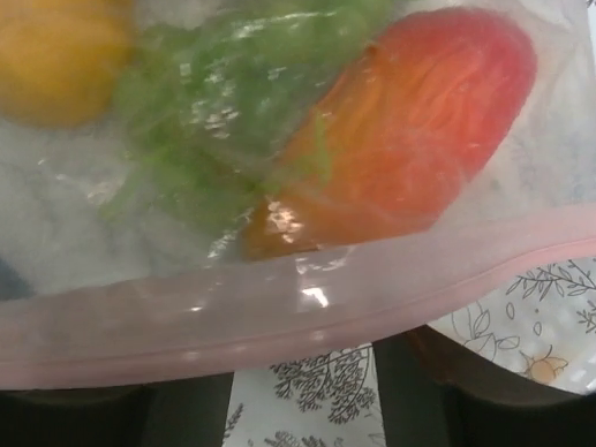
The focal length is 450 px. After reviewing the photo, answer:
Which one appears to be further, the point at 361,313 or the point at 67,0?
the point at 67,0

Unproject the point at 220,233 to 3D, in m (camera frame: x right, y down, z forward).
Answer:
(-0.027, 0.004, 0.162)

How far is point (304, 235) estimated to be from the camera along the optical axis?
0.13 m

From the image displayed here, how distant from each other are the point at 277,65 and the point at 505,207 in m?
0.11

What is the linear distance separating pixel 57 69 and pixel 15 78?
0.01 metres

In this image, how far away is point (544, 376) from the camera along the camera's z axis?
0.648ft

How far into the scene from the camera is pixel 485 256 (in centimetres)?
12.9

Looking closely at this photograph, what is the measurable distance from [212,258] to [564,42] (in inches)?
6.70

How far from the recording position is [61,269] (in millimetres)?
188

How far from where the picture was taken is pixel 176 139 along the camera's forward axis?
0.15m

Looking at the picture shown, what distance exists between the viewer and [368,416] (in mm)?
196

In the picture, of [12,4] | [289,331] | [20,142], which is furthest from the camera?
[20,142]

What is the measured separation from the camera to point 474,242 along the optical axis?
129mm

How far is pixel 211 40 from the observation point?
139 mm

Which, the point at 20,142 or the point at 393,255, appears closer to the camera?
the point at 393,255

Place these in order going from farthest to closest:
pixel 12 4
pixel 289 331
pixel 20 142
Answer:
1. pixel 20 142
2. pixel 12 4
3. pixel 289 331

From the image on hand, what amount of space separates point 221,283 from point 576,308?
0.549 feet

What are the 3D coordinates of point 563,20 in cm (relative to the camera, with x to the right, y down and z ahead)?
(11.0, -8.5, 18.8)

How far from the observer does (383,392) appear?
0.410 ft

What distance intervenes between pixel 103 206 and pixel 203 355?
114mm

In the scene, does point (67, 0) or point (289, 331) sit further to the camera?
point (67, 0)

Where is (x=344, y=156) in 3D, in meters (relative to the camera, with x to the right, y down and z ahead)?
(0.013, -0.019, 0.133)

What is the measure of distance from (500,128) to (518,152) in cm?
5.7
